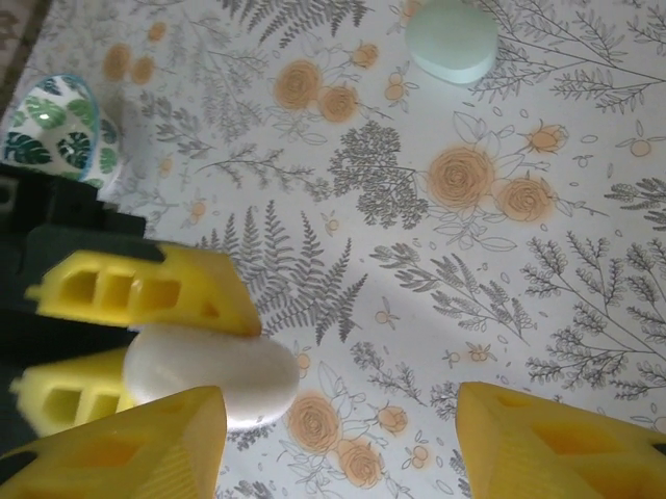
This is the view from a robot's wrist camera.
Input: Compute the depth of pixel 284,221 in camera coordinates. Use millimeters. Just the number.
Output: 309
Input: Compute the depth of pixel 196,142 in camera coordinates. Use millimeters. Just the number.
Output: 352
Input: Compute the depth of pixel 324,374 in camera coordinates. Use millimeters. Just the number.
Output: 284
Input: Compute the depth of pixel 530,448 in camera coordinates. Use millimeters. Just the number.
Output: 62
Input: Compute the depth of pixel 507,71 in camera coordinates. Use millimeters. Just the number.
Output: 256
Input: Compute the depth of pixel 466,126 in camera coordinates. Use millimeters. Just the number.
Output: 263
